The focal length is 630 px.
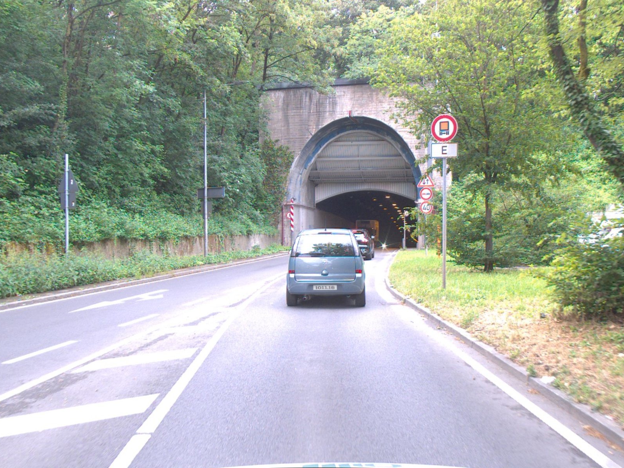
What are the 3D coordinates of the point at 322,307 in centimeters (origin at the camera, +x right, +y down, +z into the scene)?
(22, 147, 1317)

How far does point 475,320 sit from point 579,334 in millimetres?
1851

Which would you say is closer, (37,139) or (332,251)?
(332,251)

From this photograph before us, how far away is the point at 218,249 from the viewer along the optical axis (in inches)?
1361

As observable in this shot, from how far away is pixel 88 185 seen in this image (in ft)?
78.6

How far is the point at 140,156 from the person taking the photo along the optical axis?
2783 centimetres

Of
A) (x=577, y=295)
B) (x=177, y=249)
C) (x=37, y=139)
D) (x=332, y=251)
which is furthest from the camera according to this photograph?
(x=177, y=249)

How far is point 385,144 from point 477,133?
34.3m

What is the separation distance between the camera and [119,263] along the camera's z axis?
2020 cm

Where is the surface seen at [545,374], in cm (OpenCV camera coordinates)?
(239, 137, 644)

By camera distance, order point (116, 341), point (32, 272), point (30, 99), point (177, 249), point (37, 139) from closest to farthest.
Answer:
1. point (116, 341)
2. point (32, 272)
3. point (37, 139)
4. point (30, 99)
5. point (177, 249)

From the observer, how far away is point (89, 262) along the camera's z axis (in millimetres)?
18017

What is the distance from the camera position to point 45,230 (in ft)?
61.7

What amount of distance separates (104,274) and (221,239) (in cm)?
1641

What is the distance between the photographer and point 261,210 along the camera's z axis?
5029cm

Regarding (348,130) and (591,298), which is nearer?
(591,298)

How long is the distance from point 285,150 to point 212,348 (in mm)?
43853

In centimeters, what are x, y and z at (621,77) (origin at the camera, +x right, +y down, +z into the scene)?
(369, -179, 746)

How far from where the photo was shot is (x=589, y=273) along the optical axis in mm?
8539

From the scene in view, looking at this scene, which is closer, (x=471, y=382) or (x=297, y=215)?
(x=471, y=382)

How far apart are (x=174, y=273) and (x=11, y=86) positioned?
7798 mm

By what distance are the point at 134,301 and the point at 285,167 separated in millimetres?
37838

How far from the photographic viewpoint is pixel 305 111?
51263 mm
